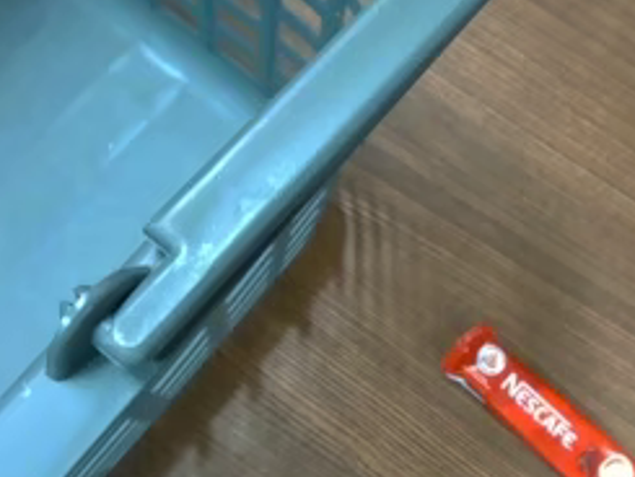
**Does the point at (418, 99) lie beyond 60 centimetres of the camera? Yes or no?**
No.

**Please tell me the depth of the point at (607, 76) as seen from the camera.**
47 centimetres.

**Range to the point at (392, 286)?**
44 centimetres.

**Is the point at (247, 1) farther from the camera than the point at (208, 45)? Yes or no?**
No.

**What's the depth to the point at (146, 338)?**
13 centimetres.

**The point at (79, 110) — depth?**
44 centimetres.

